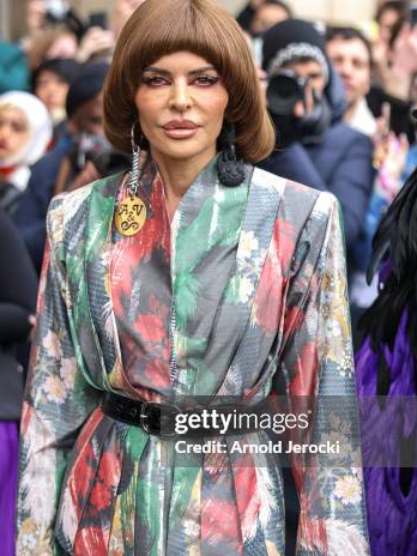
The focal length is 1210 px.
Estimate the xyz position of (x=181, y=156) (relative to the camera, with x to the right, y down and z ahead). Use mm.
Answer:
(-52, -234, 2336)

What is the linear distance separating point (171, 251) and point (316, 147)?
2.42 metres

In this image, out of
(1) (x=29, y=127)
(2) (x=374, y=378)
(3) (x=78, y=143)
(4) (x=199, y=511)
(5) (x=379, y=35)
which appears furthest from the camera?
(5) (x=379, y=35)

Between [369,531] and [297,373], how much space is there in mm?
613

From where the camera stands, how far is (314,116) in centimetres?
440

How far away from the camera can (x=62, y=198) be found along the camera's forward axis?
99.4 inches

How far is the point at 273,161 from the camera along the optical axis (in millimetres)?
4047

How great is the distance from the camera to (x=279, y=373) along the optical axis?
2440 millimetres

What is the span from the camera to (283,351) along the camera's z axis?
7.93ft

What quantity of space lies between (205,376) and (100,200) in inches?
17.3

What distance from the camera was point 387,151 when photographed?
4585 millimetres

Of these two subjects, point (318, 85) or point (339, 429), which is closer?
point (339, 429)

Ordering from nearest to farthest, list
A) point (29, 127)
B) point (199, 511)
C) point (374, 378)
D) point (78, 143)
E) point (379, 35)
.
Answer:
1. point (199, 511)
2. point (374, 378)
3. point (78, 143)
4. point (29, 127)
5. point (379, 35)

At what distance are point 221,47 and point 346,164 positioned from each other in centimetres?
239

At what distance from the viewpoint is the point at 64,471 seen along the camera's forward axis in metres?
2.49

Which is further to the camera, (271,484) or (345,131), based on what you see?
(345,131)

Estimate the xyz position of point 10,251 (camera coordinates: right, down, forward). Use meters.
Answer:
(-0.57, -0.08, 3.46)

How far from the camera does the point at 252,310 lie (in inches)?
91.1

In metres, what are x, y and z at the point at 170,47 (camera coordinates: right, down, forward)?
(-0.07, -0.43, 2.28)

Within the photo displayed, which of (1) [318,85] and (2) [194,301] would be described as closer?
(2) [194,301]

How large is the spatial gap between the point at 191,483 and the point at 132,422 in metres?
0.17

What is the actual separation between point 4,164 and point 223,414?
12.7 ft

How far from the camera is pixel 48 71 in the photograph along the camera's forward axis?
6633mm
